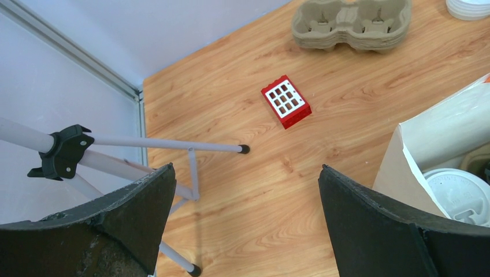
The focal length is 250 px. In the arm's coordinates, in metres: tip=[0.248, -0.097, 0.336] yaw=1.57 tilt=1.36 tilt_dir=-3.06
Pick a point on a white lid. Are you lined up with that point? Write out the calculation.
White lid: pixel (460, 190)
Going straight down, the gripper lands at: (318, 230)
Offset right in the image: about 0.173 m
Offset up in the image: about 0.023 m
Image right, in the arm's axes = (cos(yaw), sin(yaw)) = (cos(1.57), sin(1.57)) = (0.001, 1.000)
Image up, in the arm's axes = (-sin(yaw), cos(yaw)) = (-1.000, 0.001)
Move = offset right * image right + offset up * image up = 0.173 * (0.001, 1.000) + 0.023 * (-1.000, 0.001) = (-0.023, 0.173) m
Target = tip + move = (0.248, -0.097) + (-0.023, 0.173) = (0.225, 0.076) m
Length of the move = sqrt((-0.023)^2 + 0.173^2) = 0.175 m
Lined up (within 0.02 m)? 0.175 >= 0.02, so no
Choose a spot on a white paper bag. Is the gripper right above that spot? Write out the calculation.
White paper bag: pixel (436, 137)
Going straight down, the gripper lands at: (318, 230)
Offset right in the image: about 0.144 m
Offset up in the image: about 0.060 m
Image right, in the arm's axes = (cos(yaw), sin(yaw)) = (cos(1.57), sin(1.57)) = (0.001, 1.000)
Image up, in the arm's axes = (-sin(yaw), cos(yaw)) = (-1.000, 0.001)
Move = offset right * image right + offset up * image up = 0.144 * (0.001, 1.000) + 0.060 * (-1.000, 0.001) = (-0.060, 0.144) m
Target = tip + move = (0.248, -0.097) + (-0.060, 0.144) = (0.188, 0.047) m
Length of the move = sqrt((-0.060)^2 + 0.144^2) = 0.156 m
Lined up (within 0.02 m)? 0.156 >= 0.02, so no
